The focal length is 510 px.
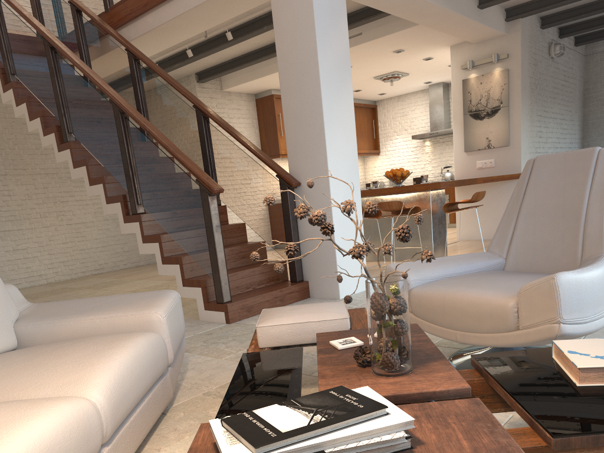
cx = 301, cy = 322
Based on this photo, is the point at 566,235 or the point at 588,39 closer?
the point at 566,235

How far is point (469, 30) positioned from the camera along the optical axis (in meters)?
6.56

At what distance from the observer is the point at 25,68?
5.33 meters

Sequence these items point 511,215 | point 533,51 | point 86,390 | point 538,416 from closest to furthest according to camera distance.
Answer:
point 538,416, point 86,390, point 511,215, point 533,51

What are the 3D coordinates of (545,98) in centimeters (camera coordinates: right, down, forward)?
(369, -338, 779)

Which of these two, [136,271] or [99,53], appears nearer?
[99,53]

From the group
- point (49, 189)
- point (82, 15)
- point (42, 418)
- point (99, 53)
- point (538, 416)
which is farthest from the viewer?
point (49, 189)

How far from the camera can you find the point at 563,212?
2.57 metres

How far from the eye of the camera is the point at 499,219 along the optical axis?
7.62 meters

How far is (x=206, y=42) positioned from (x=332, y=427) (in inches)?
277

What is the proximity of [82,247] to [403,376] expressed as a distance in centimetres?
841

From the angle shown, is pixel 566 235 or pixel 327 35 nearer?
pixel 566 235

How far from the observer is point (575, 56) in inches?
345

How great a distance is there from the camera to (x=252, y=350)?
2.21 metres

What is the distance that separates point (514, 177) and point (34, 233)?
23.8 feet

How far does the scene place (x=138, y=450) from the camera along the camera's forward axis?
206 centimetres

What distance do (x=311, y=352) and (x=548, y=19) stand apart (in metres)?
7.05

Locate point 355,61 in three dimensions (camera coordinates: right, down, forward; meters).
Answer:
(0.81, -3.93, 7.73)

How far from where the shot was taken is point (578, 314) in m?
1.98

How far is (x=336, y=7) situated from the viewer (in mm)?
4232

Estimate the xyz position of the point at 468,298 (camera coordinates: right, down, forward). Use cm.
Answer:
(73, -10, 227)

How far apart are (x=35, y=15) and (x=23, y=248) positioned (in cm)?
325

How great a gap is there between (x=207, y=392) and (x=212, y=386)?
0.09 metres
